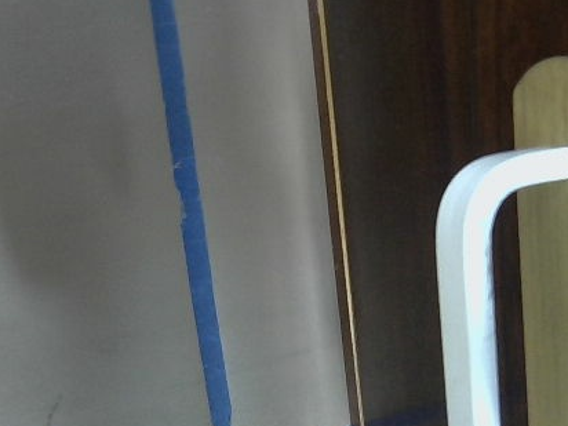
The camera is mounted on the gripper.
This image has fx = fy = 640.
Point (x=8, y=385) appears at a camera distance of 26 cm.
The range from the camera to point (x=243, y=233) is 29 cm.
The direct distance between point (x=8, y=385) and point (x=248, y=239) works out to 12 cm.
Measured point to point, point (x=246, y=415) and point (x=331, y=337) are 5 cm apart.
